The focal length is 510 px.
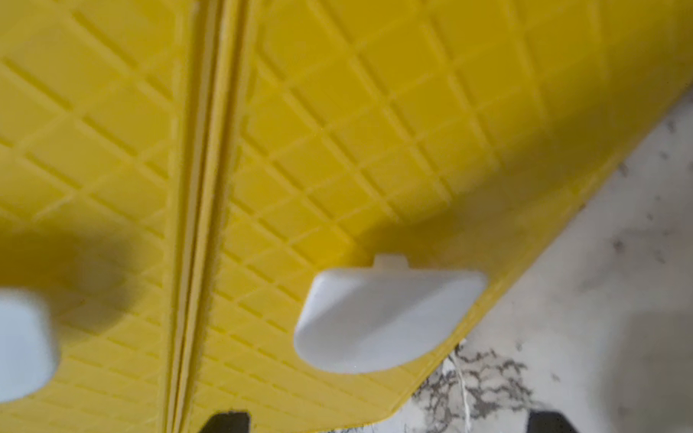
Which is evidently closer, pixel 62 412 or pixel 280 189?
pixel 280 189

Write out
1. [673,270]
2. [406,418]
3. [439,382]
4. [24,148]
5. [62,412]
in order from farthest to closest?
[406,418], [439,382], [62,412], [673,270], [24,148]

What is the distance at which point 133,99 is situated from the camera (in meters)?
0.062

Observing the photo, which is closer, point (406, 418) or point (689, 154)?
point (689, 154)

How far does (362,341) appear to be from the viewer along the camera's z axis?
10.6 centimetres

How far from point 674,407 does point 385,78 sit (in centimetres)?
7.3

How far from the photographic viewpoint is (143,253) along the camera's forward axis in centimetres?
8.5

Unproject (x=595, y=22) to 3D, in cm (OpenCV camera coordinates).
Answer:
(3.2, -2.3, 6.2)

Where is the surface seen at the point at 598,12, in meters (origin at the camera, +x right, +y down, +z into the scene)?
(0.032, -0.024, 0.061)

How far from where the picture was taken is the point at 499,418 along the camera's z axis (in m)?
0.135

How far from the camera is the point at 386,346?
109 mm

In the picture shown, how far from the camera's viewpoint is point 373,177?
7.9 cm

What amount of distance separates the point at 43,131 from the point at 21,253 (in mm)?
25

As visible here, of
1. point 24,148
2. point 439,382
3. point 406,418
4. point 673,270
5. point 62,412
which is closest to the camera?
point 24,148

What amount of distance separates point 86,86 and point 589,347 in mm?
99

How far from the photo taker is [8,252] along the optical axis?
0.260ft

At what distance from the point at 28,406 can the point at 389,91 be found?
104 mm

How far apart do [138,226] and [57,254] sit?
1.3 cm

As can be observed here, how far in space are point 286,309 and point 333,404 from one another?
61mm

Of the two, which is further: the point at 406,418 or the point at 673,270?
the point at 406,418

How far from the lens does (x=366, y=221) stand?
87 mm

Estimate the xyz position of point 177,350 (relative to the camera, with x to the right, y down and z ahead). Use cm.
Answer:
(-3.4, 2.5, 11.1)

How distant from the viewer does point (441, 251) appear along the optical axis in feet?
0.325
